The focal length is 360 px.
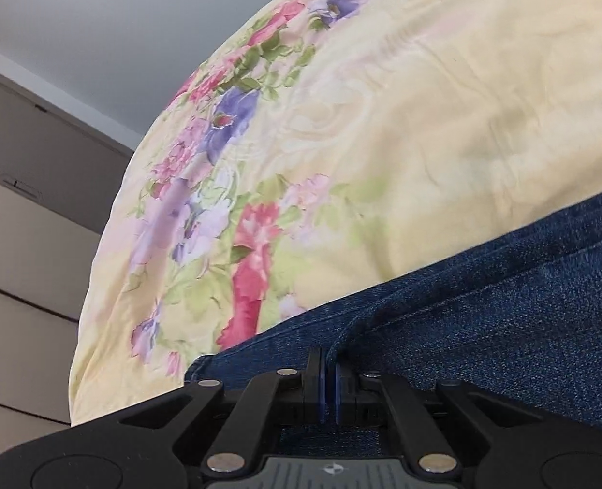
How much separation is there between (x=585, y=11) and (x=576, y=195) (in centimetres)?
14.2

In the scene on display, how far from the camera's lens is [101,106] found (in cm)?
217.6

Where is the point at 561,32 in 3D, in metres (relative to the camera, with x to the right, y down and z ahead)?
(0.149, -0.132, 0.146)

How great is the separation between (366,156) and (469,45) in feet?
0.352

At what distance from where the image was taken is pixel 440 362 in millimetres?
121

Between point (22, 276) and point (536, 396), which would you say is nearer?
point (536, 396)

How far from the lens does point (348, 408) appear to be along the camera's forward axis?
0.316ft

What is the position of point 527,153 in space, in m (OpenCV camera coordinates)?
(0.103, -0.045, 0.140)

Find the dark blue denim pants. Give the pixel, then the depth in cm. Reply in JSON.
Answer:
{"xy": [549, 316], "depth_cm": 9.9}

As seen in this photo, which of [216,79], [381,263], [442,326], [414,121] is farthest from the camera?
[216,79]

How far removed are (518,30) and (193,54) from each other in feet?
6.818

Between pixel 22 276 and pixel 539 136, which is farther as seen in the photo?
pixel 22 276

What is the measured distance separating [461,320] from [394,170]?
0.091 m

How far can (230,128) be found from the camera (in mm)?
376

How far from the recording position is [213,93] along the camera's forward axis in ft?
1.572

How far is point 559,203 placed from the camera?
0.123 metres

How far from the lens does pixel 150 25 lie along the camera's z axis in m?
1.638

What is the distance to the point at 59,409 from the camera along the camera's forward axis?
3.540 feet
